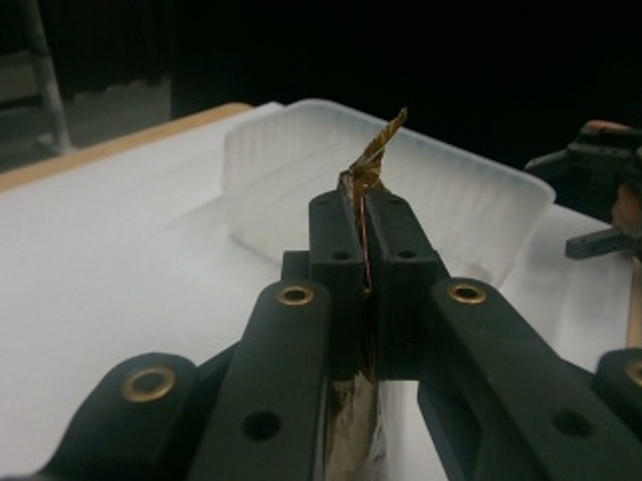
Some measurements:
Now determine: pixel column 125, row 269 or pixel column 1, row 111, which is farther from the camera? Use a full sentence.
Checking pixel column 125, row 269 against pixel column 1, row 111, the farther from the camera turns out to be pixel column 1, row 111.
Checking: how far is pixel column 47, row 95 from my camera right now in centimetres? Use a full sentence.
The depth of pixel column 47, row 95 is 157.1 cm.
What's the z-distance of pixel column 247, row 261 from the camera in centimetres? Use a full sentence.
Pixel column 247, row 261 appears at a camera distance of 35.5 cm.
